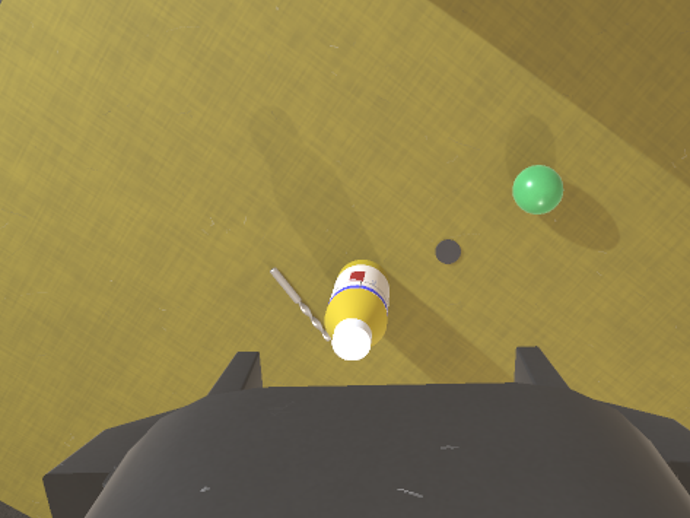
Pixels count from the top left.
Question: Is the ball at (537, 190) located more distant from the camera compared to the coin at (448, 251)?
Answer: No

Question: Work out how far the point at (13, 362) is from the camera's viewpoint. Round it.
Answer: 61 cm

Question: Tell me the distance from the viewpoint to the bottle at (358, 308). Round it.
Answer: 44 cm

